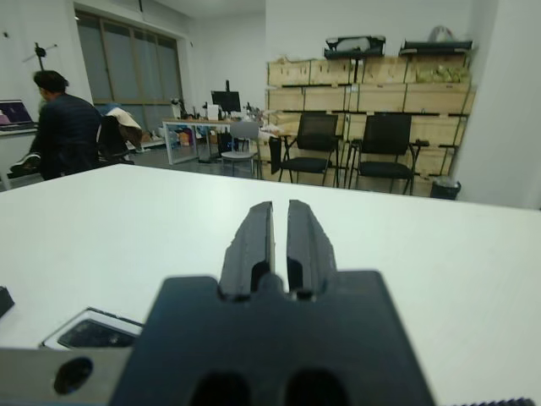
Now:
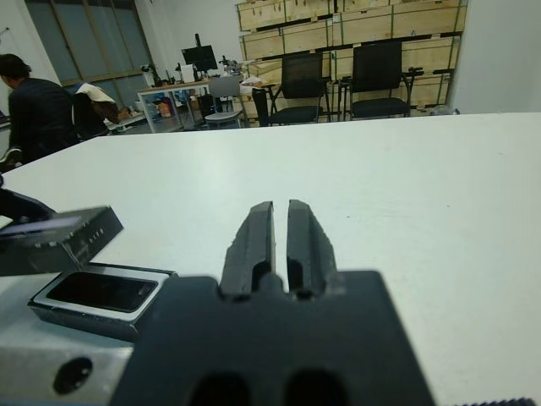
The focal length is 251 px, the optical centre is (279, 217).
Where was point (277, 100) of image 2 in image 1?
[291, 149]
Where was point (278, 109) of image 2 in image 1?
[290, 157]
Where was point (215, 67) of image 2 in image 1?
[238, 110]
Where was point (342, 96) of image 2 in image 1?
[352, 155]
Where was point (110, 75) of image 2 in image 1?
[140, 101]
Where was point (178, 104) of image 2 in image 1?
[198, 136]
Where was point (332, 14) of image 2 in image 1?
[351, 84]
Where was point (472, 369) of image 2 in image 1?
out of view
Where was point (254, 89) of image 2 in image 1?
[271, 137]
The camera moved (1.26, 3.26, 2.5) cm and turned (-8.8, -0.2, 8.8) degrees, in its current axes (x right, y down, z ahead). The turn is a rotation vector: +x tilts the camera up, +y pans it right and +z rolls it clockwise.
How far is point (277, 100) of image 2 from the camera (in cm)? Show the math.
In image 1: (291, 149)
Lens distortion: small
Corrected for the turn = (291, 149) rotated by (8.8, 0.2, -8.8) degrees = (278, 104)
Shift in y = 104 - 100 = 4 px, too small to triangulate
Depth: about 252.0 cm
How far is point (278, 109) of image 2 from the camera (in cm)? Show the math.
In image 1: (290, 157)
Lens distortion: small
Corrected for the turn = (290, 157) rotated by (8.8, 0.2, -8.8) degrees = (279, 113)
Shift in y = 113 - 109 = 4 px, too small to triangulate
Depth: about 253.9 cm
